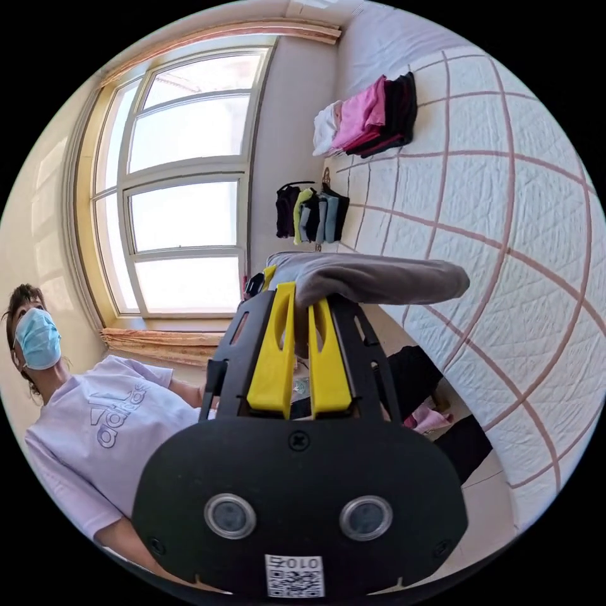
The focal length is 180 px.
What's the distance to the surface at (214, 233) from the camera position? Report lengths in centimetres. 134.4
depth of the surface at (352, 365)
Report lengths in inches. 2.8
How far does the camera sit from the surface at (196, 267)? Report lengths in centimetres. 148.4
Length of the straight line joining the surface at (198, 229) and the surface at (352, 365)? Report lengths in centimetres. 170.2
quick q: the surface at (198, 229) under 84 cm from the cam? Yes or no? no
